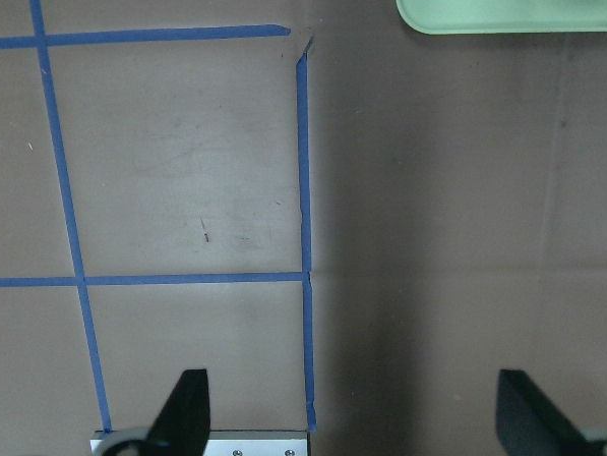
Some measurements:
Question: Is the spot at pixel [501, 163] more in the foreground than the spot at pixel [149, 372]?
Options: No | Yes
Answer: Yes

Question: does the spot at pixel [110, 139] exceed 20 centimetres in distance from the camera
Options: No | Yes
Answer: Yes

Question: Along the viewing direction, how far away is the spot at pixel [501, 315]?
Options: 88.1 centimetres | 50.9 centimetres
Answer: 50.9 centimetres

